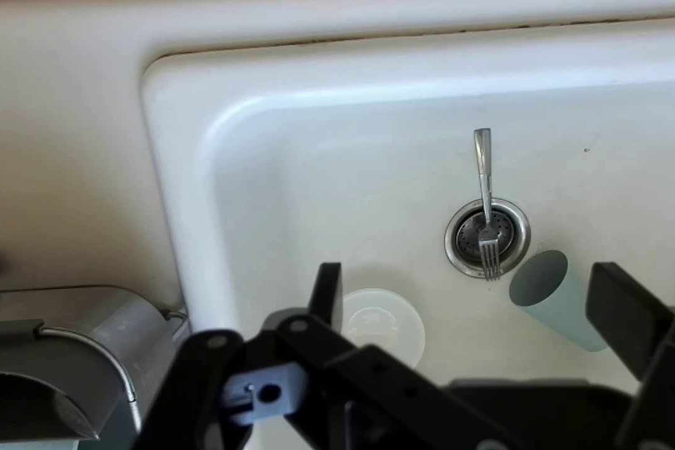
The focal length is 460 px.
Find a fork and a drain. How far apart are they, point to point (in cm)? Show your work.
Fork: pixel (489, 233), depth ≈ 58.9 cm
Drain: pixel (467, 222), depth ≈ 58.3 cm
Offset across the image ≈ 3.3 cm
Depth offset = 58.9 - 58.3 = 0.6 cm
Straight-line distance = sqrt(offset across the image^2 + depth offset^2) = sqrt(3.3^2 + 0.6^2) = 3.4 cm
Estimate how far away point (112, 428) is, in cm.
31.4
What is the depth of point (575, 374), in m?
0.633
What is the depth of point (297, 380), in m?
0.115
